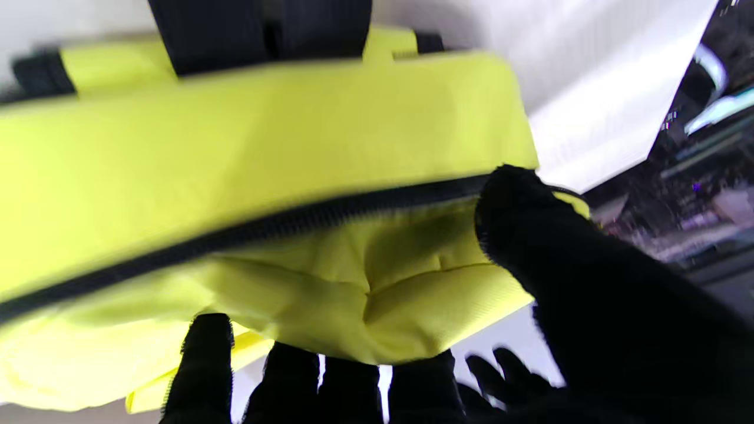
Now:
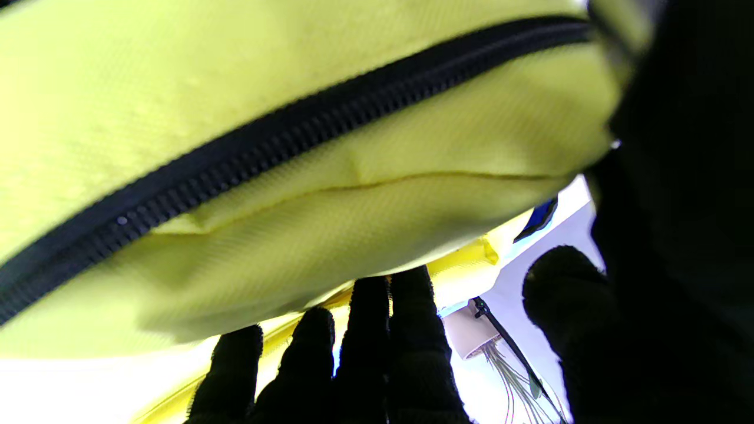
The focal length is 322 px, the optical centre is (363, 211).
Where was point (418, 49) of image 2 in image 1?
[458, 168]
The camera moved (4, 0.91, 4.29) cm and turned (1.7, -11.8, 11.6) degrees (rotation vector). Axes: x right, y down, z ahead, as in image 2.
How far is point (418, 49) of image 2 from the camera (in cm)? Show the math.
Same point in image 1: (458, 168)
Lens distortion: small
With the camera's turn undone = (458, 168) rotated by (-1.7, 11.8, -11.6) degrees = (524, 148)
Disparity in x = 524 - 418 = 106 px
Pixels from centre = 524 - 363 = 161 px
Depth = (focal length · move right - pixels from centre · move ahead) / disparity = (322 · 4 - 161 · 4.29) / 106 = (1288 - 690.69) / 106 = 597.31 / 106 = 5.6 cm
